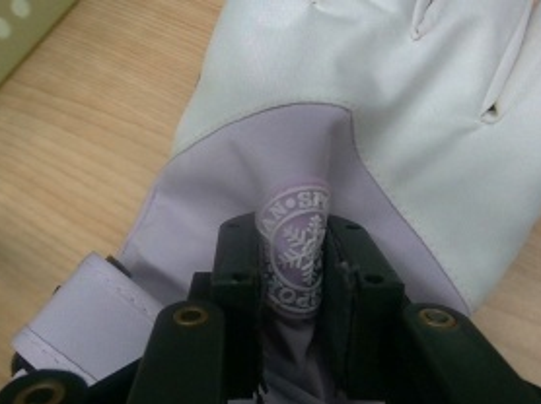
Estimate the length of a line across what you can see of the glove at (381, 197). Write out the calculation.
True size ≈ 9.7 cm
Edges: (196, 92), (504, 267)
Size in pixels = √((504 − 196)² + (267 − 92)²) = 354 px
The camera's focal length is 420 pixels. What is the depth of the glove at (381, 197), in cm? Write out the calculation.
Depth = focal length × true size / size in pixels = 420 × 9.7 / 354 = 11.5 cm
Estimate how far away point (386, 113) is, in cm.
11.1
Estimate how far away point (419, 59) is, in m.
0.116
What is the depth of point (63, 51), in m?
0.223
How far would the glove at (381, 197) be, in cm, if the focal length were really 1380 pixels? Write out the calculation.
Depth = focal length × true size / size in pixels = 1380 × 9.7 / 354 = 37.8 cm
